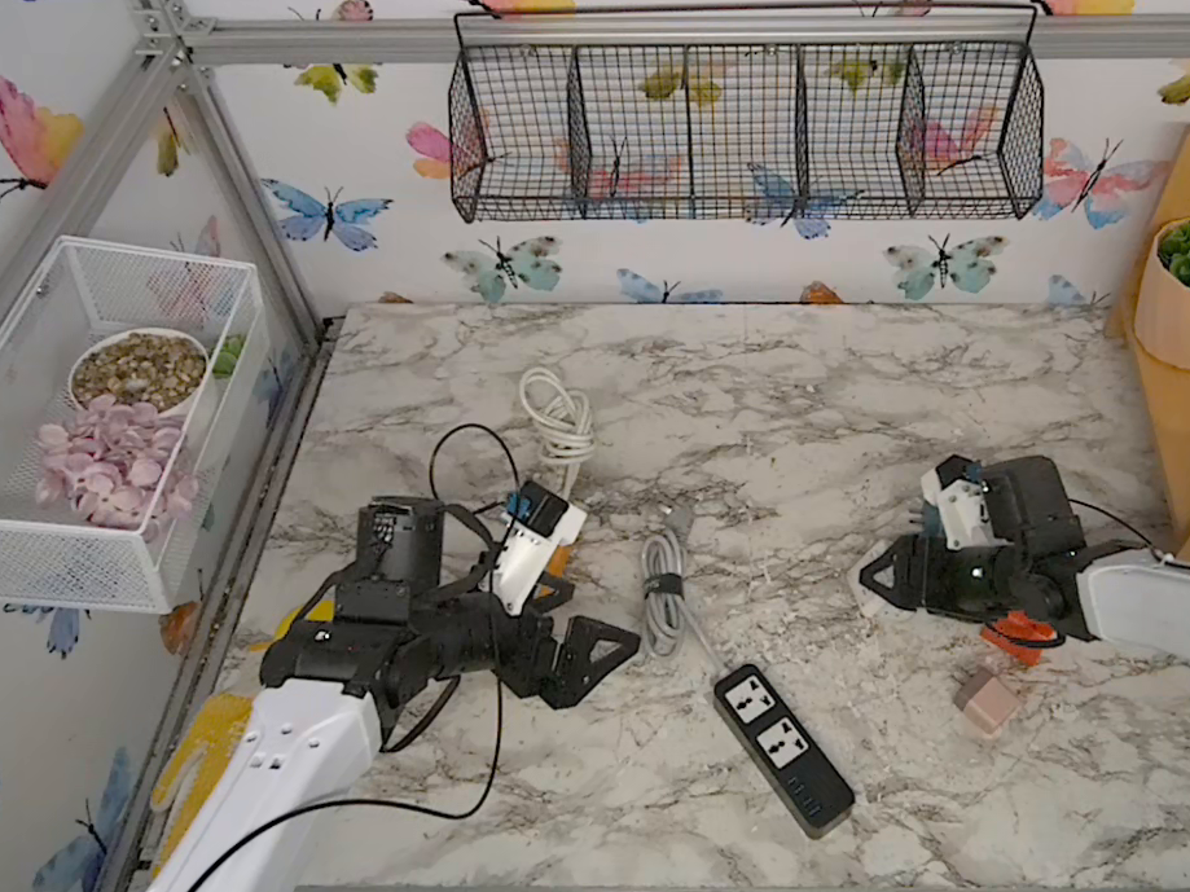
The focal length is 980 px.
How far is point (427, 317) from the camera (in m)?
1.244
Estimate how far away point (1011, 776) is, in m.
0.880
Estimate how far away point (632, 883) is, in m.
0.826
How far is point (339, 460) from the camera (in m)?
1.105
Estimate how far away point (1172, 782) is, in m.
0.876
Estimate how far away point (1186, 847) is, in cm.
83.9
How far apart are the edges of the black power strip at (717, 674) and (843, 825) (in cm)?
16.8
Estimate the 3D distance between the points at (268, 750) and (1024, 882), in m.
0.620
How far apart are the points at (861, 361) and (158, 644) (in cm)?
82.0
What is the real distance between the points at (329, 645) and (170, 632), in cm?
52.1
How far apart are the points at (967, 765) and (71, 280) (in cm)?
85.7
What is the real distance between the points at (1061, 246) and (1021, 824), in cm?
66.4
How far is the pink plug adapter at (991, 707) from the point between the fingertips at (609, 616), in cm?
36.9
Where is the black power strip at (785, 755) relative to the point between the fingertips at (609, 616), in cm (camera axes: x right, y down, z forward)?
14.8, 13.5, 6.3
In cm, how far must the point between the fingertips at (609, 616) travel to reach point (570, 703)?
10.4
